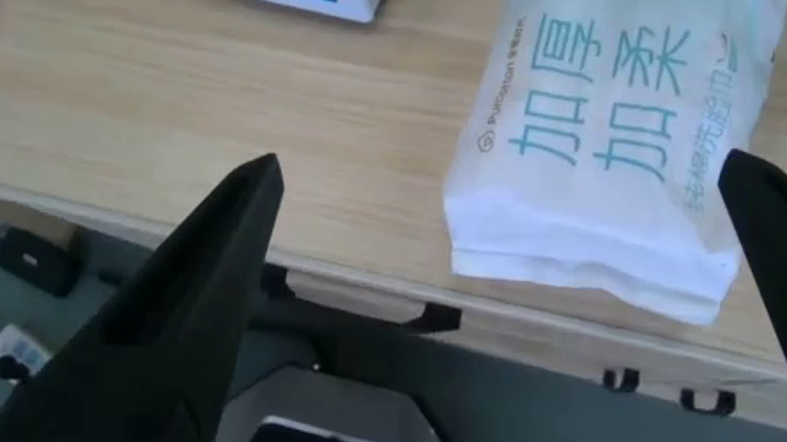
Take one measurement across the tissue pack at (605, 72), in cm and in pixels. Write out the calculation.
True span ≈ 10.3 cm
Endpoints: (492, 50), (763, 103)
Span in pixels = sqrt((763 - 492)^2 + (103 - 50)^2) = 276 px
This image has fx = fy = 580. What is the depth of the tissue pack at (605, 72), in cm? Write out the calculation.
Depth = focal length * true span / span in pixels = 580 * 10.3 / 276 = 21.6 cm
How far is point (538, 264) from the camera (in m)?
0.215
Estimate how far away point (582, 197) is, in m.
0.193
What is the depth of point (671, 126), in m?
0.194
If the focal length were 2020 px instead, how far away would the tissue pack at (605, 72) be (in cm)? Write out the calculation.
Depth = focal length * true span / span in pixels = 2020 * 10.3 / 276 = 75.4 cm
